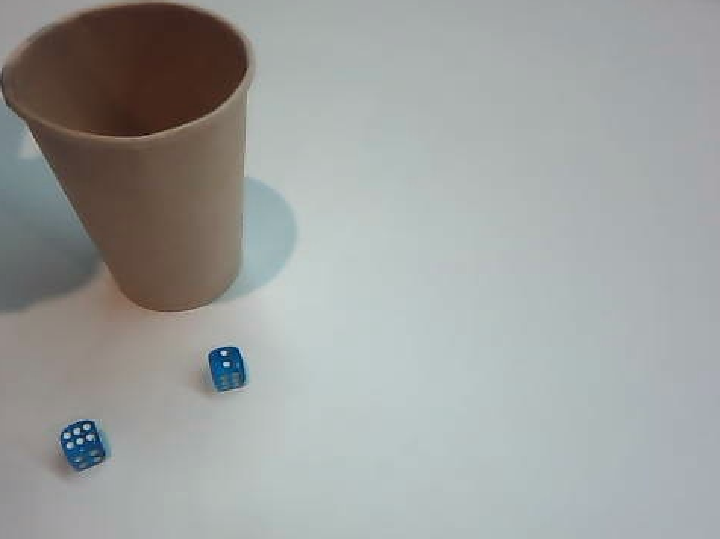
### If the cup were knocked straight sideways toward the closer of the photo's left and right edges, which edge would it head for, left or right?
left

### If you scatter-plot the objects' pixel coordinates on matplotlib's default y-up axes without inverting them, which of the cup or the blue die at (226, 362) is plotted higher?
the blue die

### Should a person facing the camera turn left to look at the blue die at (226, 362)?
no

